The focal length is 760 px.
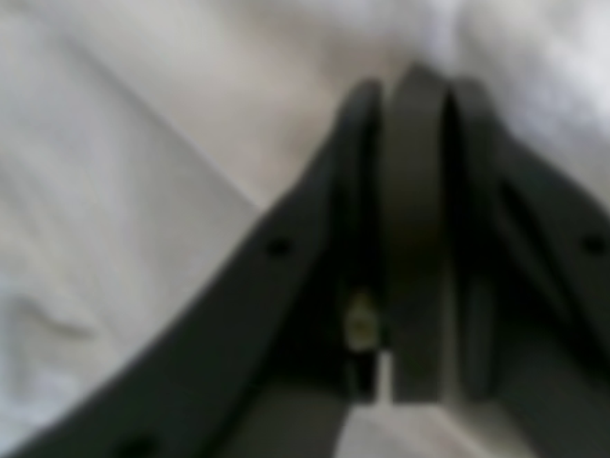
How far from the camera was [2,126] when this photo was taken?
0.162 m

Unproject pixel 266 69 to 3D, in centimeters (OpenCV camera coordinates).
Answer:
(-0.6, -2.7, 12.7)

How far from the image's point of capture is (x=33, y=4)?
152 mm

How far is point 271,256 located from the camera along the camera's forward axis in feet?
0.284

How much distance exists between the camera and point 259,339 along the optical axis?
2.87 inches

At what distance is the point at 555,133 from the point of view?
11.0cm

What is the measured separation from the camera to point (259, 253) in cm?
8.5

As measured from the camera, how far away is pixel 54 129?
0.156m

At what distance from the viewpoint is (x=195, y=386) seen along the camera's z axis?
0.068m

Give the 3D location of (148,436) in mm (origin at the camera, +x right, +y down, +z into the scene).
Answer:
(-12, 16, 64)

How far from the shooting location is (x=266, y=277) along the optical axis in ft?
0.267
